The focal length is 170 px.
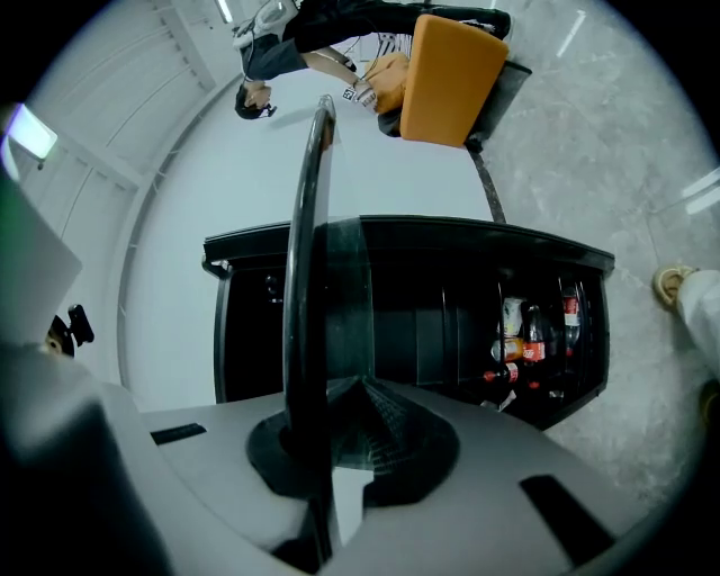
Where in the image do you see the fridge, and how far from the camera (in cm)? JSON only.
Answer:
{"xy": [449, 316], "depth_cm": 50.9}

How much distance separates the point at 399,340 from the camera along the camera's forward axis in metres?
0.51

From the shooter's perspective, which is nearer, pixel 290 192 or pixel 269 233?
pixel 269 233

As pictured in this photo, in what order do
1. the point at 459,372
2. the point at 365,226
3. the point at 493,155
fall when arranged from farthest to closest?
the point at 493,155 > the point at 459,372 > the point at 365,226

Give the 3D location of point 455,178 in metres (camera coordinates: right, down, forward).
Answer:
(0.491, -0.580, 0.727)

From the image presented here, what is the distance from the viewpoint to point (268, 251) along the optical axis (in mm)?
241

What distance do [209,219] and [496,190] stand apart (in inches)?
63.55

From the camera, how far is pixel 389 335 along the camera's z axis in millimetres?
510

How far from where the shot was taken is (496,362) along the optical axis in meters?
0.39

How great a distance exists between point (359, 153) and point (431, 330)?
903 mm

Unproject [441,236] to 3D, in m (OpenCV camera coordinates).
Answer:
(0.112, -0.073, 0.217)

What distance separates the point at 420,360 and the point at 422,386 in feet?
0.27

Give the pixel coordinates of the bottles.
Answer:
(536, 332)

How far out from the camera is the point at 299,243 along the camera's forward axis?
72 mm

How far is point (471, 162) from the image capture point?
2.492 feet

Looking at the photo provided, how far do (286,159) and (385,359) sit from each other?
3.584ft

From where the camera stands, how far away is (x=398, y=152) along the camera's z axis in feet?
2.47

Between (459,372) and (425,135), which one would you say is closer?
(459,372)

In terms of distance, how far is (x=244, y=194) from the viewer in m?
0.73
